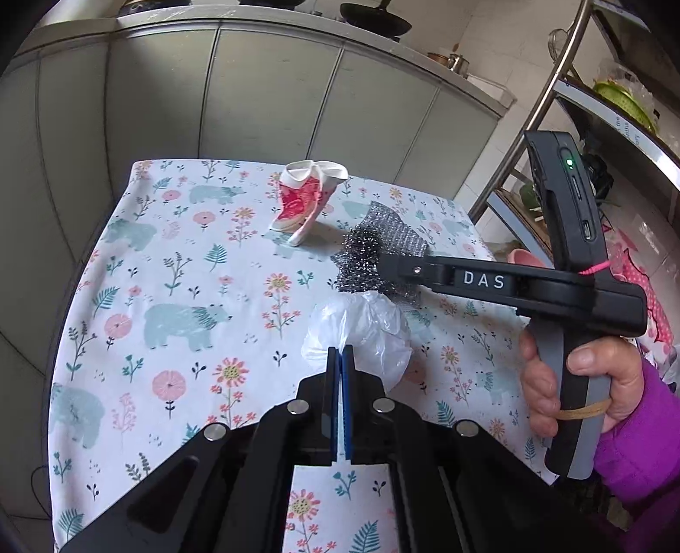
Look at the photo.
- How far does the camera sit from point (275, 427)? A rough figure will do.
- Roughly 0.07 m.
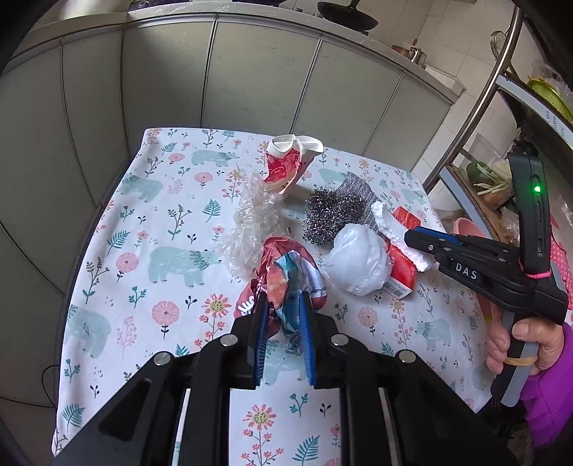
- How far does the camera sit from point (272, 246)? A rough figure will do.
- Roughly 0.14 m.
